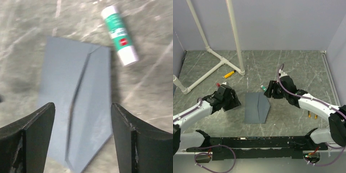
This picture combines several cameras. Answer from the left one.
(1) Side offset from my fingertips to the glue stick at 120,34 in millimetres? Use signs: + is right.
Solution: 45
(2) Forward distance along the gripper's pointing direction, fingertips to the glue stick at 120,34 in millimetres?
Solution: 99
